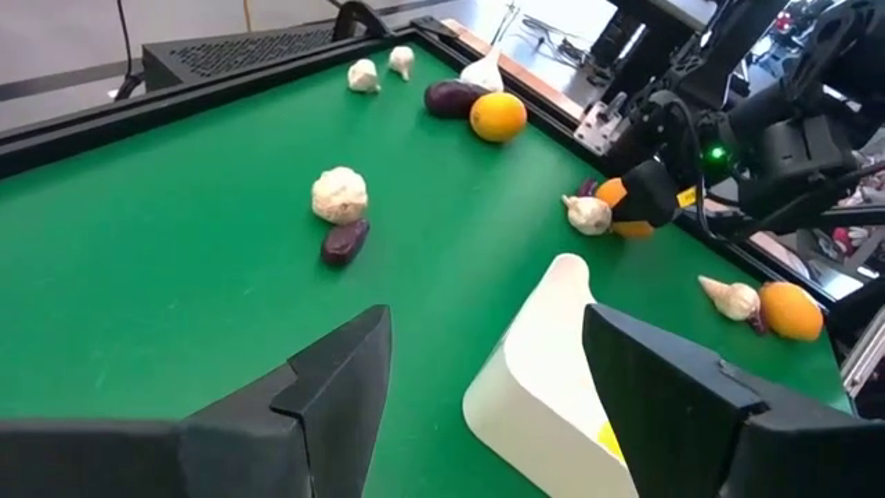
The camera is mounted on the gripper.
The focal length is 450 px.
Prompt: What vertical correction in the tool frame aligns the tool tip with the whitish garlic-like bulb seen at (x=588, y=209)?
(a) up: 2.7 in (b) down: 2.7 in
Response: b

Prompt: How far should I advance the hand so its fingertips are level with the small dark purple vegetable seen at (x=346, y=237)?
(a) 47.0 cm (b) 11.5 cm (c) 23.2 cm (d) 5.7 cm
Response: c

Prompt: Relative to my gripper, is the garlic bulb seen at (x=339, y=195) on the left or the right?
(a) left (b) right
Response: a

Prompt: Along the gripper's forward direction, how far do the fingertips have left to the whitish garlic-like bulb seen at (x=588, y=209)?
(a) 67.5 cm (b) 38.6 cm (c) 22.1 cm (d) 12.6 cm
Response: b

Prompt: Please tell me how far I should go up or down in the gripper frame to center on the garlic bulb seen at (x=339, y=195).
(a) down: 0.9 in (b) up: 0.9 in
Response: a

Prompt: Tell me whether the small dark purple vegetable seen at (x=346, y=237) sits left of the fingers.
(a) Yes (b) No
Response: a

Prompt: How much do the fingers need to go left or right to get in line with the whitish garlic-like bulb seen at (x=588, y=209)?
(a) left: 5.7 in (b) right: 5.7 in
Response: b

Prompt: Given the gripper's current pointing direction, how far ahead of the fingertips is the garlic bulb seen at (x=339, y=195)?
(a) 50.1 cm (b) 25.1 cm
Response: b

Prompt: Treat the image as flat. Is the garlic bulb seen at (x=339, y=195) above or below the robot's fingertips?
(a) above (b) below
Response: a

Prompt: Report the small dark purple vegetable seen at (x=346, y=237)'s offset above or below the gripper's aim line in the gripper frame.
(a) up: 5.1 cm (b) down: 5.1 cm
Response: b

